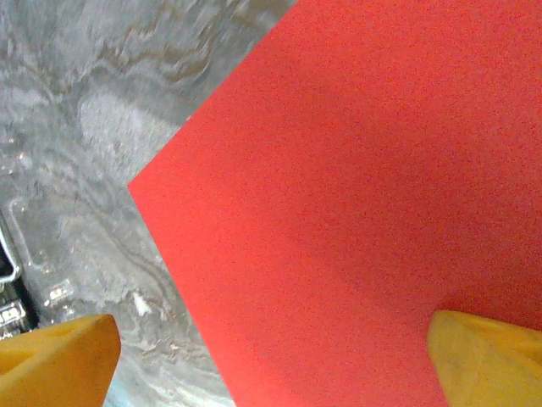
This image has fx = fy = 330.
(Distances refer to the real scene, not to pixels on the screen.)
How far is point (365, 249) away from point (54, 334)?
3.3 in.

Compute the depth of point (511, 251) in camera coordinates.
3.0 in.

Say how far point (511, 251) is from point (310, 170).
2.2 in.

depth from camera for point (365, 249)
3.9 in.

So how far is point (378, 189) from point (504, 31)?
1.7 in.

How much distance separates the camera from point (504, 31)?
2.6 in.

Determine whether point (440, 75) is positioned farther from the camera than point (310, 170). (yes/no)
No.

